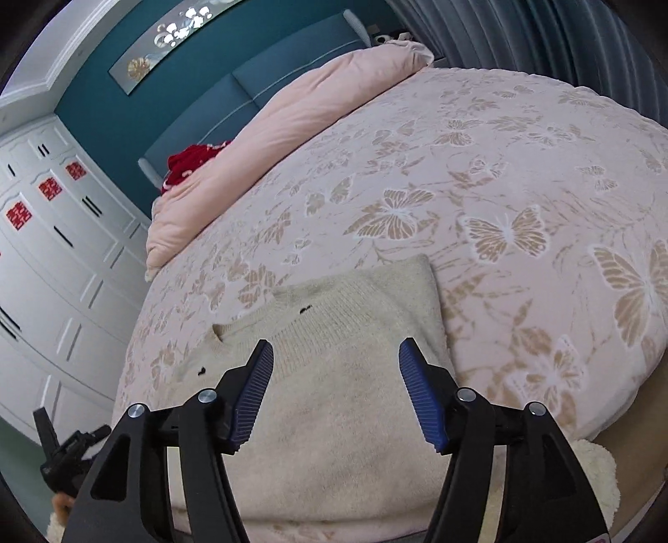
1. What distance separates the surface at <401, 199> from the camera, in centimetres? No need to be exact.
39
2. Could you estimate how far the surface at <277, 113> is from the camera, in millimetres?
1055
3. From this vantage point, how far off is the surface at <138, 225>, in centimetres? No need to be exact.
177
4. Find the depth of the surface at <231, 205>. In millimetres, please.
975
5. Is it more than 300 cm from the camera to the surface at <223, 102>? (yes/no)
No
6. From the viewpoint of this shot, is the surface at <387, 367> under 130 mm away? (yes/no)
No
